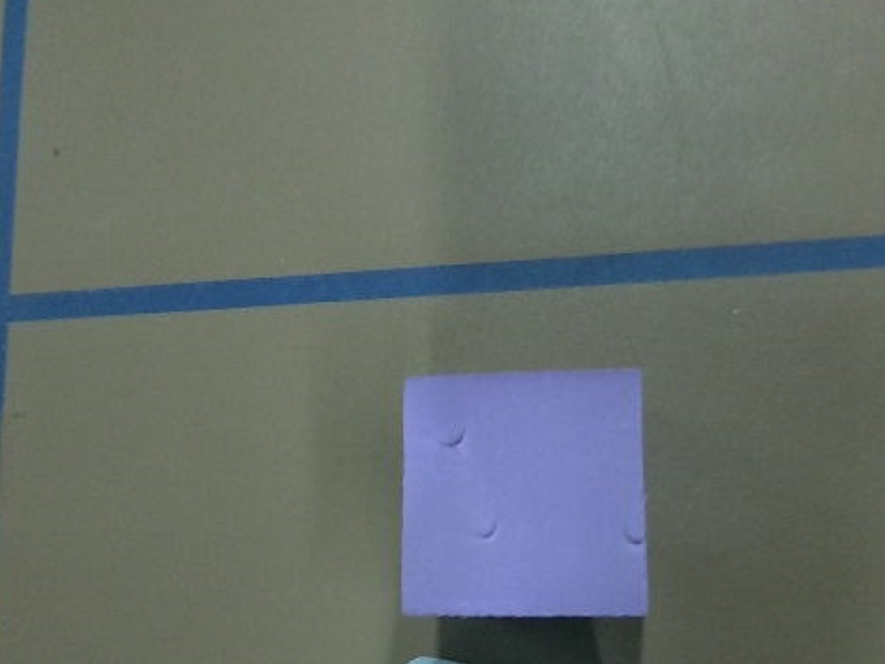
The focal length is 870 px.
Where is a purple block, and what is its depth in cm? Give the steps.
Pixel: (524, 526)
Edge pixels: (517, 374), (525, 616)
Apparent size = sqrt((525 - 517)^2 + (616 - 374)^2) = 242 px
Actual size: about 6.0 cm
Distance = focal length * actual size / apparent size = 870 * 6.0 / 242 = 21.6 cm
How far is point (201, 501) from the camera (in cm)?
29.1
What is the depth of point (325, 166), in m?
0.30
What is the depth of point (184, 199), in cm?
30.5
